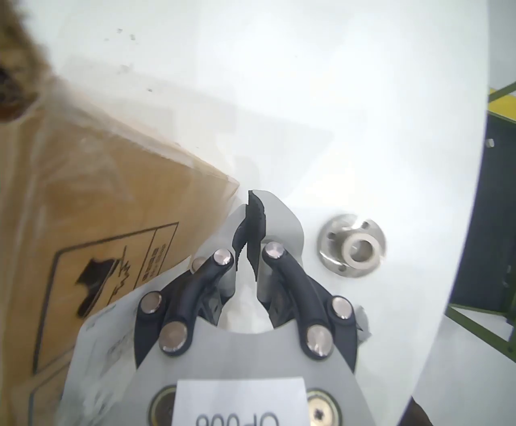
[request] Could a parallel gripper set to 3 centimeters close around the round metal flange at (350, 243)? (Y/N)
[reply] N
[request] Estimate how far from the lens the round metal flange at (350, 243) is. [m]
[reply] I'd say 0.164 meters.
